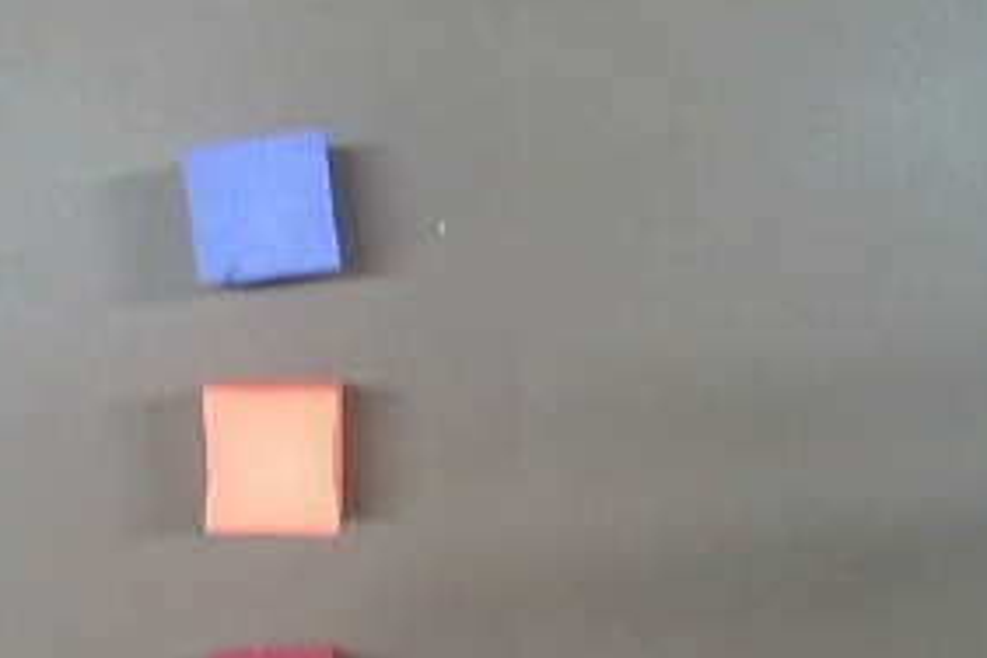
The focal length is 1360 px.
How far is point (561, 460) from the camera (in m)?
0.644
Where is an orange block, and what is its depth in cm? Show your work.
Location: (271, 432)
Opposite edges: (273, 386), (273, 533)
Apparent size = 533 - 386 = 147 px
Real size ≈ 6.5 cm
Distance from the camera = focal length × real size / apparent size = 1360 × 6.5 / 147 = 60.1 cm
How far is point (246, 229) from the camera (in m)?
0.577
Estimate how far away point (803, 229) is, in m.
0.628
